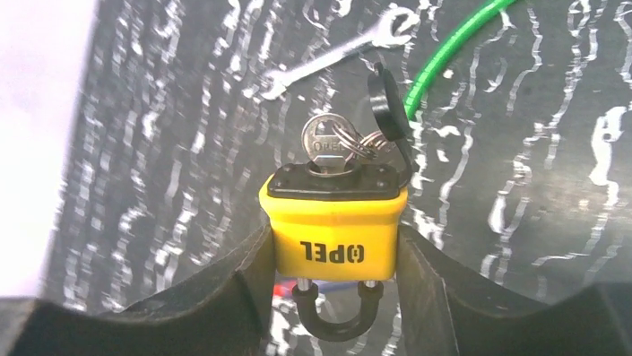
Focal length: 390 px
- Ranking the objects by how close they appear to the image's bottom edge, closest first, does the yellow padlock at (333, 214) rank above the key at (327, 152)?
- yes
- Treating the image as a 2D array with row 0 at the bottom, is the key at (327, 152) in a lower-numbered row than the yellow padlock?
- no
